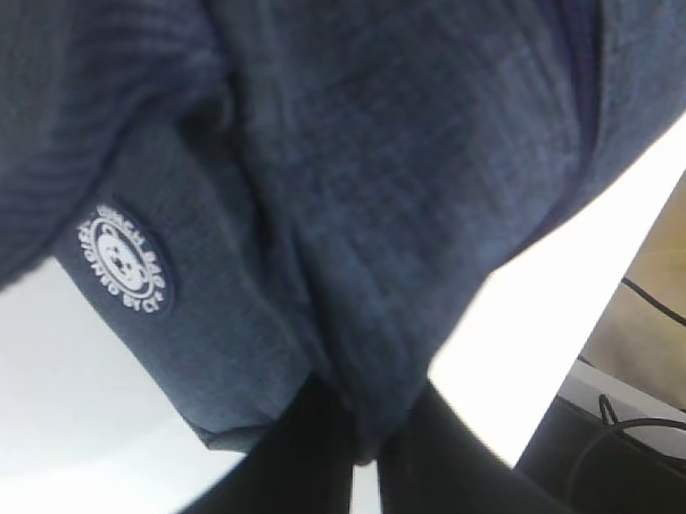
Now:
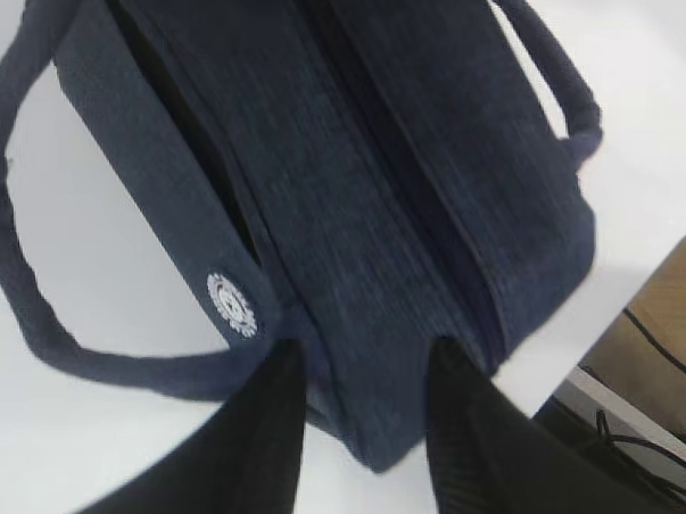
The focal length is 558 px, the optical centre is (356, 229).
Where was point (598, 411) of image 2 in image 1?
[600, 396]
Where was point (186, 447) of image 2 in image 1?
on the gripper
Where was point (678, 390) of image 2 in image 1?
[668, 363]
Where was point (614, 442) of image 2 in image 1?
[625, 430]
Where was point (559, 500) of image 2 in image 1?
on the gripper
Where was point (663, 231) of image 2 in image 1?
[676, 170]
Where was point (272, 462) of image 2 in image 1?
on the gripper
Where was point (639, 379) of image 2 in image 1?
[628, 357]
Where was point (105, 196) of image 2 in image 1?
out of view
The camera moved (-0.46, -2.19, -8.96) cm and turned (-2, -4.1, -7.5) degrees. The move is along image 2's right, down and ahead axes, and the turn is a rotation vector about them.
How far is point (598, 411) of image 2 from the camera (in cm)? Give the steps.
Same point in image 1: (600, 396)
Lens distortion: small
Corrected for the turn = (600, 396) rotated by (2, 4.1, 7.5) degrees = (623, 414)
Disparity in x = 623 - 598 = 25 px
Pixels from centre = 623 - 356 = 267 px
Depth = (focal length × move right - pixels from centre × move ahead) / disparity = (558 × (-0.46) - 267 × (-8.96)) / 25 = (-256.68 - (-2392.32)) / 25 = 2135.64 / 25 = 85.4 cm
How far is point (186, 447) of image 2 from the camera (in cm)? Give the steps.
Same point in image 1: it moves with the camera, so can't triangulate
Depth by eye ≈ 7.7 cm
